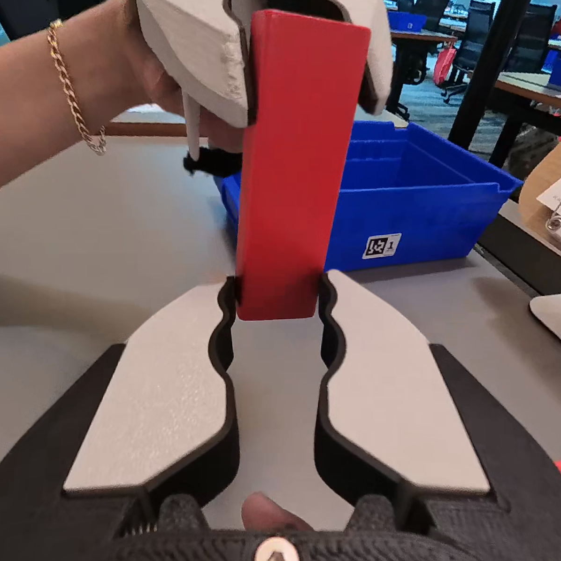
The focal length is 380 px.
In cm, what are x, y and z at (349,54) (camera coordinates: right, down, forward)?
(1.8, -5.8, 10.0)

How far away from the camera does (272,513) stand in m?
0.210

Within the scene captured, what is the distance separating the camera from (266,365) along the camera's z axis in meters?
0.305

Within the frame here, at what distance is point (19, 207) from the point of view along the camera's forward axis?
45.7cm

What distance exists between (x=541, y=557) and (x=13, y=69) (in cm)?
31.7

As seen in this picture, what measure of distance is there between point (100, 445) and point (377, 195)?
335 mm

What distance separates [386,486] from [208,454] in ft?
0.104

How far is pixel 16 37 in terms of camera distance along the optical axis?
0.824 m

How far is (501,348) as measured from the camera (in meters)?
0.352

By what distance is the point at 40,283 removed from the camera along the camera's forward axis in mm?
354

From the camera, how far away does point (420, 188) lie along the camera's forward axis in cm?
36.7

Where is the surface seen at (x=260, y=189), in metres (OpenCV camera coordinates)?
(-0.006, -0.026, 0.112)

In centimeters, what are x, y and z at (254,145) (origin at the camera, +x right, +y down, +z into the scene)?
(-0.7, -3.7, 10.6)

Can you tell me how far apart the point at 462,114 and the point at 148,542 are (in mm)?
968

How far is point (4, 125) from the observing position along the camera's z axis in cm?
24.7

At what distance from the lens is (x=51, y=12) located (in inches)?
43.56
